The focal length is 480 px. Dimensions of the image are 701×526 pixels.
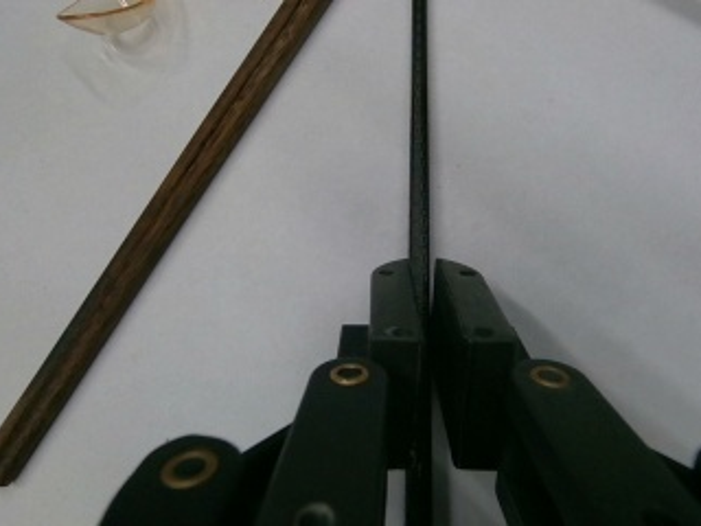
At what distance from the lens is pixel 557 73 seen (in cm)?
13.1

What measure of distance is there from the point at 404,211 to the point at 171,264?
0.06 metres

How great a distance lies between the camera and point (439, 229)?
0.12 meters

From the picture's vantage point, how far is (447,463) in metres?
0.08

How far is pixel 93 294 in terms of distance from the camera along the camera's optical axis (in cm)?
12.4

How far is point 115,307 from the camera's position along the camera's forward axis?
12.1 centimetres

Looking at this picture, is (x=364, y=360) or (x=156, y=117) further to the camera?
(x=156, y=117)

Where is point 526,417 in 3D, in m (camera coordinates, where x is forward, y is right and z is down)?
(0.061, 0.023, 0.020)

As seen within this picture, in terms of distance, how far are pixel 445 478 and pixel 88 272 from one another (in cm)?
10.3

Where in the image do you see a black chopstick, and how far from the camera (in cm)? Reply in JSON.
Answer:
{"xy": [419, 132], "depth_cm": 12.9}

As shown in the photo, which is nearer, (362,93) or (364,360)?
(364,360)

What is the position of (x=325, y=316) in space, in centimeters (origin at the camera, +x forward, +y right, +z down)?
(11.4, -0.6, 1.3)

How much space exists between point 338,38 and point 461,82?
41 mm

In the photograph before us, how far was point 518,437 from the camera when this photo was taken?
0.210 feet

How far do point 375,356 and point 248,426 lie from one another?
0.05m

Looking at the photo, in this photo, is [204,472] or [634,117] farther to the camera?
[634,117]

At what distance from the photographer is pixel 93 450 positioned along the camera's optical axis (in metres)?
0.11

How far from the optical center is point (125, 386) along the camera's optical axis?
4.52 inches
